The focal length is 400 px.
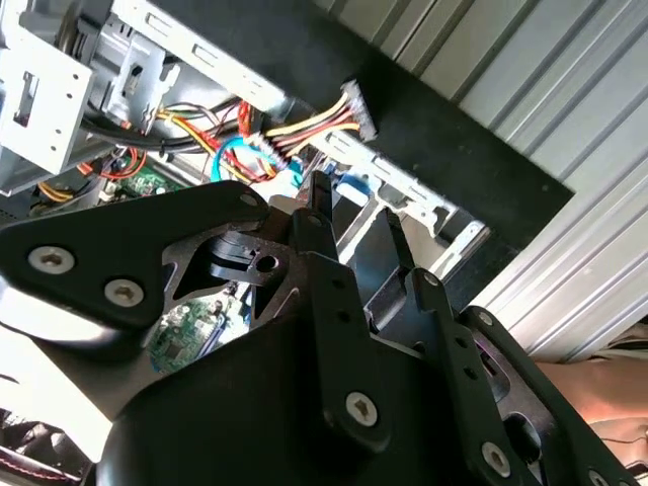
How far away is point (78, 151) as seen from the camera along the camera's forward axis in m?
0.290

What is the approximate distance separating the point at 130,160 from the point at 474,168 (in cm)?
30.2

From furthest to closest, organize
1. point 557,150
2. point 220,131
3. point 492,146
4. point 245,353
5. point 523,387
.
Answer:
1. point 557,150
2. point 220,131
3. point 492,146
4. point 523,387
5. point 245,353

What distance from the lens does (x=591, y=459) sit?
3.28 inches

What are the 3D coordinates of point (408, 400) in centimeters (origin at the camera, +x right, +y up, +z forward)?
(1.7, -3.2, 8.0)

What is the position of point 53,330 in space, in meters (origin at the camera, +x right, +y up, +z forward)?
(-0.043, -0.014, 0.063)

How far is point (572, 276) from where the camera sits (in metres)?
0.393

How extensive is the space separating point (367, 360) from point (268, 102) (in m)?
0.137

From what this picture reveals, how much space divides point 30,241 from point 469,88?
334 mm

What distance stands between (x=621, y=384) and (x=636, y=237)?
6.40 inches

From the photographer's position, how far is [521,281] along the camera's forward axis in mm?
401

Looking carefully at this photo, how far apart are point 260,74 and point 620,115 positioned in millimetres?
316

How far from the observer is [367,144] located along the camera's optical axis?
0.587 feet

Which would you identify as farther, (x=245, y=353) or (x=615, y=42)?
(x=615, y=42)

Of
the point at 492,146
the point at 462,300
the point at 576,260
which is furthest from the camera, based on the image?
the point at 576,260

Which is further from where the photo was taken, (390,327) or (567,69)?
(567,69)

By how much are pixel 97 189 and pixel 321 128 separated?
0.934ft

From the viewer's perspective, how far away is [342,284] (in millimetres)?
92

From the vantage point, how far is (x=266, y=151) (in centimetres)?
18.0

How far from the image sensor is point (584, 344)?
42.4cm

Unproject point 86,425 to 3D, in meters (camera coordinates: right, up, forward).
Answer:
(-0.037, -0.029, 0.062)

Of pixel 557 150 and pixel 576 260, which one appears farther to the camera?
pixel 576 260

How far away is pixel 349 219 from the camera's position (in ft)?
0.712
